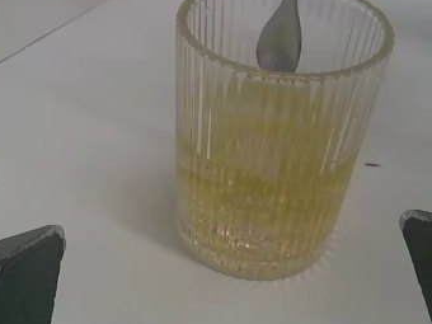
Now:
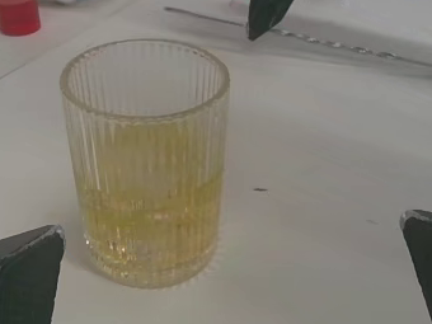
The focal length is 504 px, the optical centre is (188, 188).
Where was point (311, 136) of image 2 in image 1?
[421, 103]
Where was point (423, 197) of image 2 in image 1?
out of view
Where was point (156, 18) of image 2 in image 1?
out of view
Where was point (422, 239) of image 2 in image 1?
on the gripper
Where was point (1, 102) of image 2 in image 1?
[62, 54]
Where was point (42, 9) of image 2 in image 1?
out of view
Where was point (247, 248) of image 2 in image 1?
[364, 235]
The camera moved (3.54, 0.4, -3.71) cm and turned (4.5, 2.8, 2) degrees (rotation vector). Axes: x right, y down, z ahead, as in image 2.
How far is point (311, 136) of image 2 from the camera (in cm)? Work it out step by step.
Same point in image 1: (421, 103)
Lens distortion: small
Corrected for the turn = (421, 103) rotated by (-4.5, -2.8, -2) degrees = (387, 137)
Parallax in x = 387 - 311 = 76 px
Pixels from centre = 387 - 188 = 199 px
Depth = (focal length · move right - pixels from centre · move ahead) / parallax = (504 · 3.54 - 199 · (-3.71)) / 76 = (1784.16 - (-738.29)) / 76 = 2522.45 / 76 = 33.2 cm
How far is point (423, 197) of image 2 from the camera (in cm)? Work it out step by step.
Same point in image 1: out of view, so can't triangulate
Estimated depth ≈ 27.6 cm
